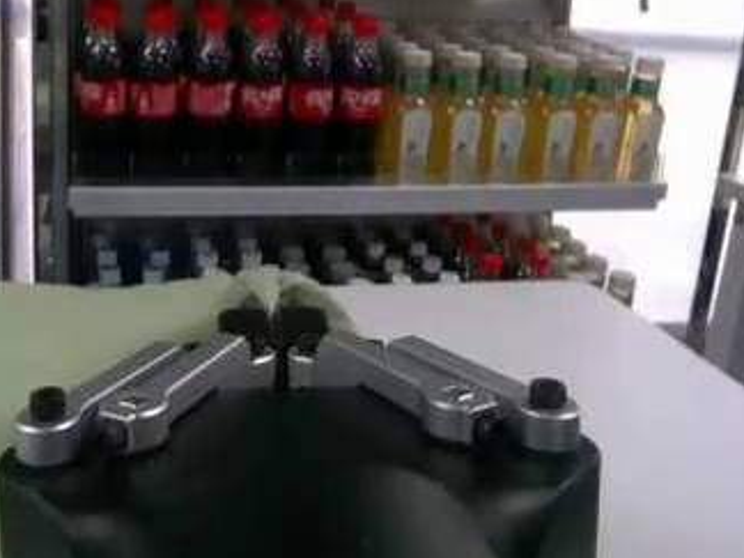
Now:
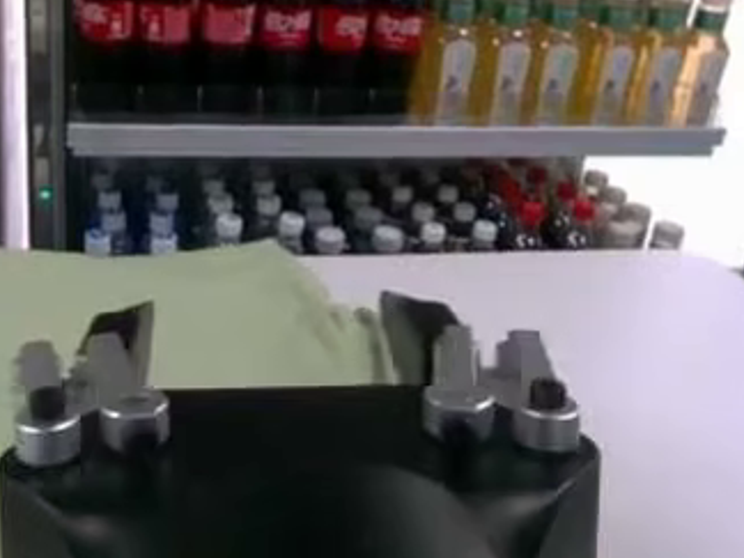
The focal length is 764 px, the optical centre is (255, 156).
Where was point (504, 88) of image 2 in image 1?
[459, 150]
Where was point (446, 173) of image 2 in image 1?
[418, 230]
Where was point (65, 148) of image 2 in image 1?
[67, 210]
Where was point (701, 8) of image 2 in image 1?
[636, 76]
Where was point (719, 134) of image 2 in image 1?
[662, 189]
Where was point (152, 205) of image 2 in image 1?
[146, 261]
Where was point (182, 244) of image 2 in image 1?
hidden
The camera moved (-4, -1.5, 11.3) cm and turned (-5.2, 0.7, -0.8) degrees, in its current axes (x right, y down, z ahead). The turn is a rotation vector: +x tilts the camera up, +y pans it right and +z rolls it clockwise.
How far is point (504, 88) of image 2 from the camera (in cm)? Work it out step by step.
Match in image 1: (459, 150)
Lens distortion: small
Without the rotation = (459, 150) rotated by (5.2, -0.7, 0.8) degrees = (451, 83)
Parallax in x = 451 − 504 = -53 px
Pixels from centre = 451 − 255 = 196 px
Depth = (focal length × move right − pixels from centre × move ahead) / parallax = (764 × (-4) − 196 × 11.3) / (-53) = (-3056 − 2214.8) / (-53) = -5270.8 / (-53) = 99.4 cm
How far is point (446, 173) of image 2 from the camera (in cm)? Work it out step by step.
Match in image 1: (418, 230)
Lens distortion: small
Without the rotation = (418, 230) rotated by (5.2, -0.7, 0.8) degrees = (407, 163)
Parallax in x = 407 − 446 = -39 px
Pixels from centre = 407 − 255 = 152 px
Depth = (focal length × move right − pixels from centre × move ahead) / parallax = (764 × (-4) − 152 × 11.3) / (-39) = (-3056 − 1717.6) / (-39) = -4773.6 / (-39) = 122.4 cm
